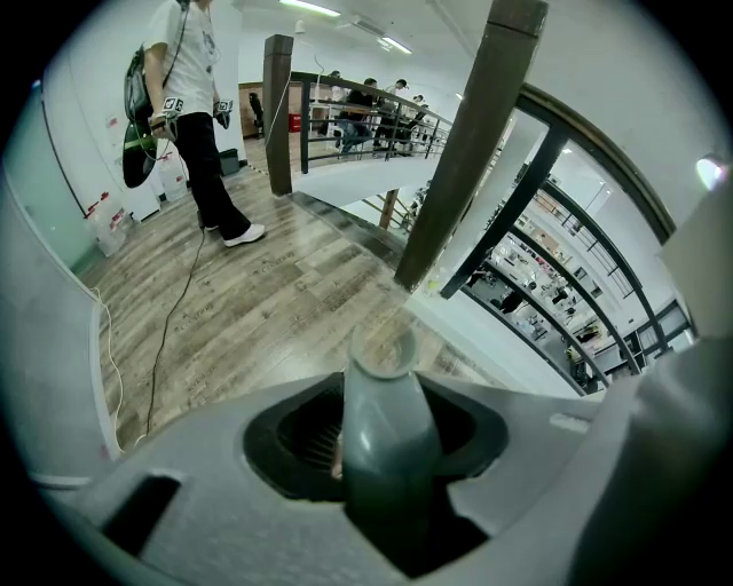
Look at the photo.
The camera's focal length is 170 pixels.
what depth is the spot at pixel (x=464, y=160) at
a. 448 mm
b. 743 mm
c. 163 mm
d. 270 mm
a

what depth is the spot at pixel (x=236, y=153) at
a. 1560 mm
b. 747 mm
a

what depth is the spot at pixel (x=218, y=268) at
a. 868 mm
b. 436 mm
a

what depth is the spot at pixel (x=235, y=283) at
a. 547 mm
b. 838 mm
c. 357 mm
b

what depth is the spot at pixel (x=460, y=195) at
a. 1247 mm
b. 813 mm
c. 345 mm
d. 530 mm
d

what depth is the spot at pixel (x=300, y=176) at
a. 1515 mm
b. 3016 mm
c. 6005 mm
a

